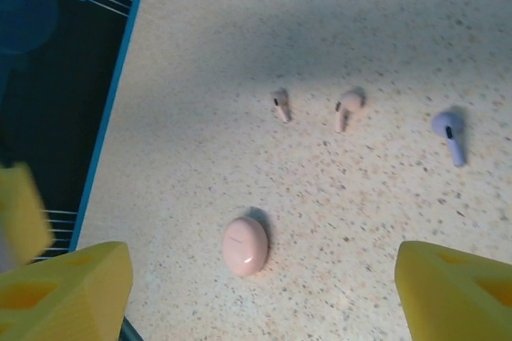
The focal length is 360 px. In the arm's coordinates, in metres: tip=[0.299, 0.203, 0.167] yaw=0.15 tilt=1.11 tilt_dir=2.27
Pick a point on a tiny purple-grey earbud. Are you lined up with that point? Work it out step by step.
Tiny purple-grey earbud: pixel (447, 123)
Spot straight below the gripper: (472, 267)
Error right in the image: about 0.010 m, after correcting for the viewing angle (in raw pixels, the point is left of the landing spot)
Error up in the image: about 0.076 m
Image right, in the arm's axes = (cos(yaw), sin(yaw)) = (cos(0.15), sin(0.15)) = (0.989, 0.149)
Image up, in the arm's axes = (-sin(yaw), cos(yaw)) = (-0.149, 0.989)
Move = error right * image right + error up * image up = 0.010 * (0.989, 0.149) + 0.076 * (-0.149, 0.989) = (-0.001, 0.077) m
Target = tip + move = (0.299, 0.203) + (-0.001, 0.077) = (0.298, 0.280) m
Distance to move = sqrt((-0.001)^2 + 0.077^2) = 0.077 m
Lined up (within 0.02 m)? 0.077 >= 0.02, so no
